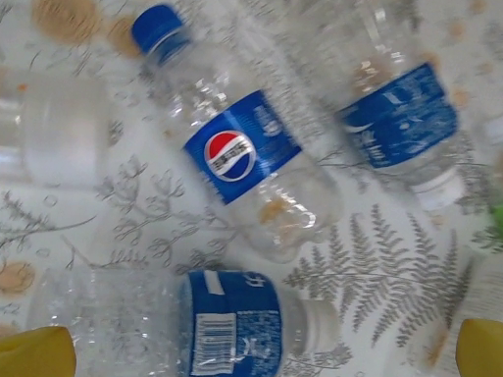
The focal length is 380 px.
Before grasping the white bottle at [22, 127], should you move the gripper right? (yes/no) no
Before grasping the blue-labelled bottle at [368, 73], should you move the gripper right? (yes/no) yes
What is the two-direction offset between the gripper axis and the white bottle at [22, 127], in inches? 4.4in to the left, 1.0in up
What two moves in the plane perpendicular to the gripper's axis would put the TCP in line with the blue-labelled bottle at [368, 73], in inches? 2.6in to the right, 1.6in up
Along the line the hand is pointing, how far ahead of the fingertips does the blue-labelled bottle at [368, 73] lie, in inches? 6.7in
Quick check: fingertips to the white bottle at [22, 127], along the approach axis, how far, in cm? 10.6cm
